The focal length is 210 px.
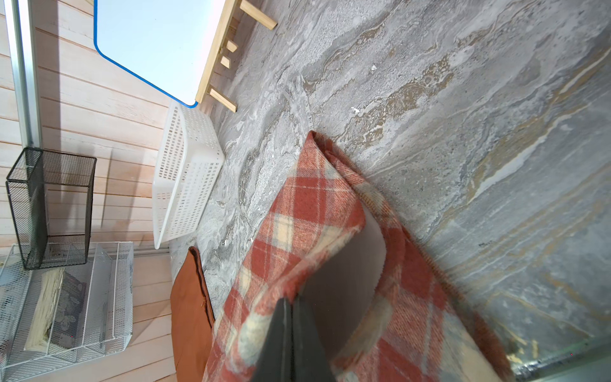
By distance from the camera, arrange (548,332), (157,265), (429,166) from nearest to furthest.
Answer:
(548,332)
(429,166)
(157,265)

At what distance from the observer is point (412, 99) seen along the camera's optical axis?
208 millimetres

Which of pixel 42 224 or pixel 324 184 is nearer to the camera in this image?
pixel 324 184

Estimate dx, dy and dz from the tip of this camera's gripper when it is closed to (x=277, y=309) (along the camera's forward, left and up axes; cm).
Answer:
(-1.2, 0.8, 0.7)

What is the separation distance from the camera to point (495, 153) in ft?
0.53

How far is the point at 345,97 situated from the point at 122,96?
0.60 meters

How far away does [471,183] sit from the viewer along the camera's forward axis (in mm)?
170

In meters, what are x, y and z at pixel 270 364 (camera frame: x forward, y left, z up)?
(0.061, 0.007, -0.047)

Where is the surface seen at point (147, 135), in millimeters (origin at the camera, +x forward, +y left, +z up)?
(643, 446, 150)

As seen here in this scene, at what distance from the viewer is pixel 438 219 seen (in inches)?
7.28

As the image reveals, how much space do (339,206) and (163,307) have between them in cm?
88.3

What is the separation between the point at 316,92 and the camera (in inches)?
12.32

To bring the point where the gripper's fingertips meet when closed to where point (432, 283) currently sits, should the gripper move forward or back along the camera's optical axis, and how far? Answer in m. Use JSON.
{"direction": "forward", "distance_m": 0.082}

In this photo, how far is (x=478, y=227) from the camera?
16.5 cm

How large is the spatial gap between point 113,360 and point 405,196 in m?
0.94

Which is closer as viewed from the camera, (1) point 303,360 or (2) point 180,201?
(1) point 303,360

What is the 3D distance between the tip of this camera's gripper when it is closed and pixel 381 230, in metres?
0.14

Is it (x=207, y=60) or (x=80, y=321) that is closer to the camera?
(x=207, y=60)

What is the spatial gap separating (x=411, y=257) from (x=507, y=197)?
0.08 metres

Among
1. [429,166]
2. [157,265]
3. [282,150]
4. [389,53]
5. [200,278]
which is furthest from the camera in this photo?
[157,265]

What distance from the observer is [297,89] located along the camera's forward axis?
346 millimetres

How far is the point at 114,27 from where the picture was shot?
1.327 feet

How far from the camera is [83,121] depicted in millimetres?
556

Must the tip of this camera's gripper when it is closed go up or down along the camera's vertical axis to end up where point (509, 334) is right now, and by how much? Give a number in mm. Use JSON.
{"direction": "down", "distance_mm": 43}

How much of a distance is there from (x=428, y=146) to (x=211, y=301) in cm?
58.4

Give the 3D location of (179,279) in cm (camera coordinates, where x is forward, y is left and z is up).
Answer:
(76.3, 41.5, -30.3)

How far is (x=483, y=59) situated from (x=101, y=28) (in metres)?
0.60
